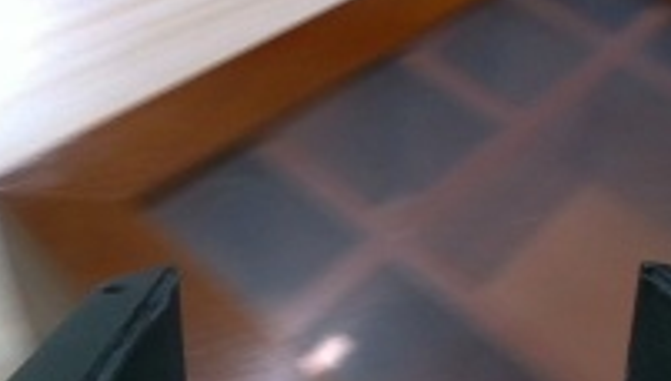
- Along the viewing direction, how far away is the blurred box @ (x=562, y=252)? Answer in centimeters. No need to be exact.
- 19 cm
- Could you work out the distance between the surface at (x=232, y=51) and the blurred box @ (x=562, y=252)? Answer in centimeters. No need to be exact.
- 17 cm
- What distance separates the surface at (x=445, y=8) from the camera? Answer in centimeters. No need to be exact.
- 25 cm
- Depth of the surface at (x=51, y=172) from the viewer? Answer in centimeters. No need to be exact.
- 17 cm
